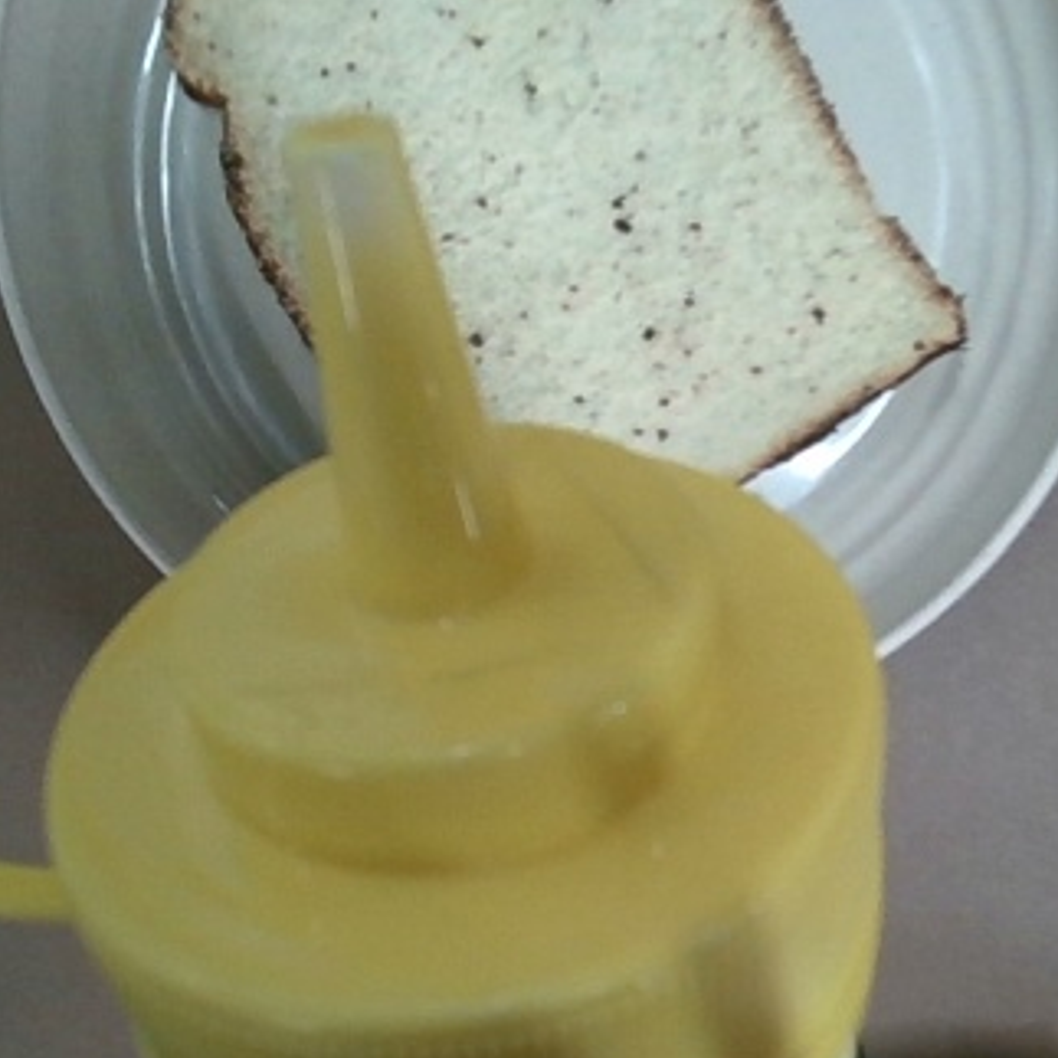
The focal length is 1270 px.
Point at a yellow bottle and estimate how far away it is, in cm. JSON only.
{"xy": [463, 797], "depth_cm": 7.8}
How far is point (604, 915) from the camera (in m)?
0.078
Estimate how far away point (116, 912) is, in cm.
7.8
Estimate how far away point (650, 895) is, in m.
0.079
